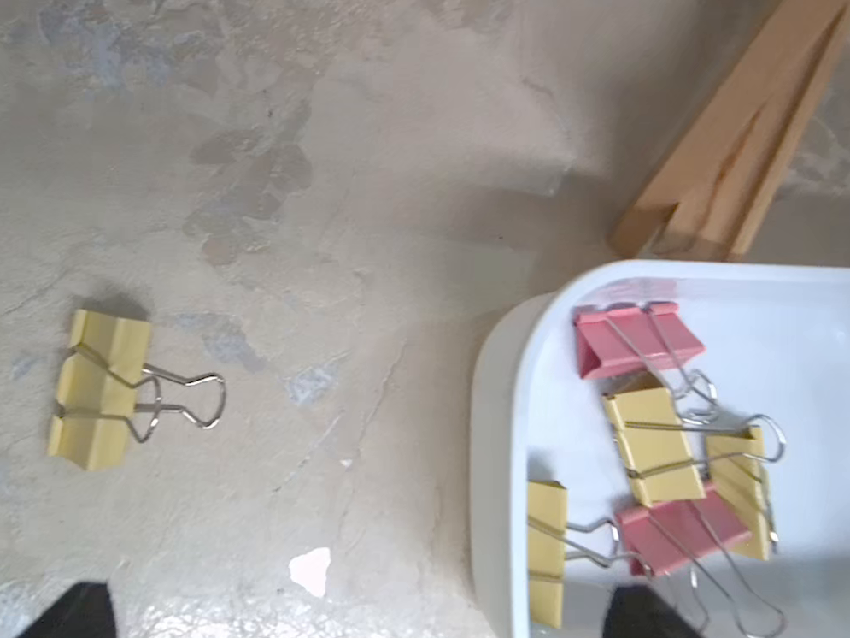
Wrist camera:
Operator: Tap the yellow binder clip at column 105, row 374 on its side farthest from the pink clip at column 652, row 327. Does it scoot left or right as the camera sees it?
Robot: right
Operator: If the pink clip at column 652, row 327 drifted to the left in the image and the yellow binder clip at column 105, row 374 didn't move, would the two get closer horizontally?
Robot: yes
